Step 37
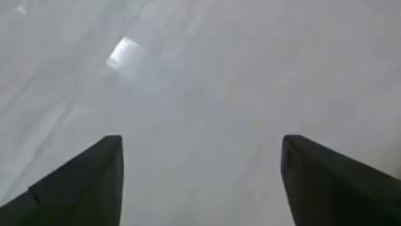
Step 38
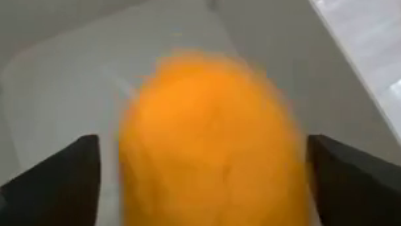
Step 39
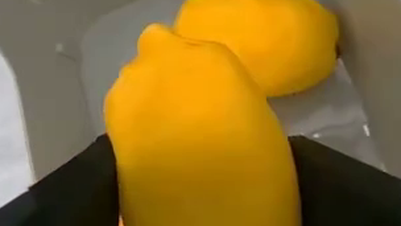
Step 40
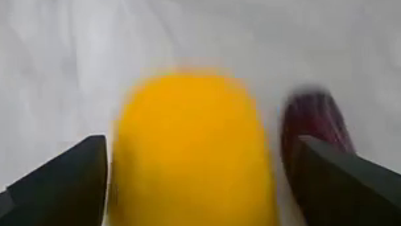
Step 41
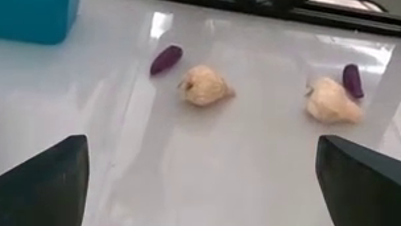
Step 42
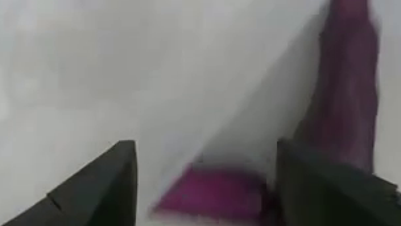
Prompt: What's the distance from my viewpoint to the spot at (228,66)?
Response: About 190 millimeters from the camera.

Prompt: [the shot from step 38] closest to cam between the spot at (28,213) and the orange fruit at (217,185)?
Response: The spot at (28,213) is the nearer one.

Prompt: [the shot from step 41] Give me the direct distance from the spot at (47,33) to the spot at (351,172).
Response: Close to 461 millimeters.

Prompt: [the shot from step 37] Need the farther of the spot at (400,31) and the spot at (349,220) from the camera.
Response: The more distant is the spot at (400,31).

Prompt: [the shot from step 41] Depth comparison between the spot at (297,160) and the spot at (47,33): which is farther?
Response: The spot at (47,33) is the farther one.

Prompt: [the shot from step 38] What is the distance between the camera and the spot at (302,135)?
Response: It's roughly 199 millimeters from the lens.

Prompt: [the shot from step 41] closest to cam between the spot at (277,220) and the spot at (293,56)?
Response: The spot at (277,220) is closer to the camera.

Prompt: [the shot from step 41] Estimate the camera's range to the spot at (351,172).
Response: Looks like 94 millimeters.

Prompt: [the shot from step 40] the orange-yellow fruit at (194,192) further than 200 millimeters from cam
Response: No

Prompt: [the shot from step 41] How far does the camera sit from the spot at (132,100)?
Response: Depth: 440 millimeters.

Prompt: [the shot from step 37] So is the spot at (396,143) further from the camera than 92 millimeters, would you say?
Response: Yes

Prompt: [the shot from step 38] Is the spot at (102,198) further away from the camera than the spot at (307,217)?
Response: Yes

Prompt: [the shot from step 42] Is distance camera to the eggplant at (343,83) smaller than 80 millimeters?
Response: No

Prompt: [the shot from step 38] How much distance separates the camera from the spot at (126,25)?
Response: Its depth is about 237 millimeters.

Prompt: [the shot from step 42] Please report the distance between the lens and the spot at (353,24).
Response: 178 millimeters or so.

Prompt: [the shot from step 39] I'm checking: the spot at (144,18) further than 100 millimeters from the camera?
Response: Yes

